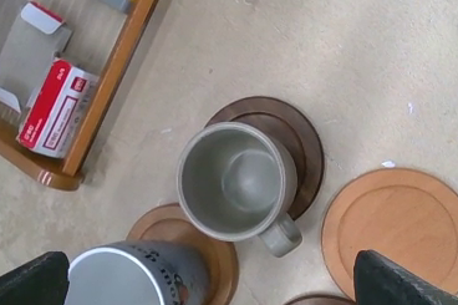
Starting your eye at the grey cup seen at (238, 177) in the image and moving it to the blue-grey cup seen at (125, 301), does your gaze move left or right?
left
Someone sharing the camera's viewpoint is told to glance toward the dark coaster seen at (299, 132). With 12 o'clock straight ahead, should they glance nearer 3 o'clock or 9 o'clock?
3 o'clock
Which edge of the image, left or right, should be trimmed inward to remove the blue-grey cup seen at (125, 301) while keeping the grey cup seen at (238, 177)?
left
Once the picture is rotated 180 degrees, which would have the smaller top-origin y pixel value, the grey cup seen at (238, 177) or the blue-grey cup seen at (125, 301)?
the blue-grey cup
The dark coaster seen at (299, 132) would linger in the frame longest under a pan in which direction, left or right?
right
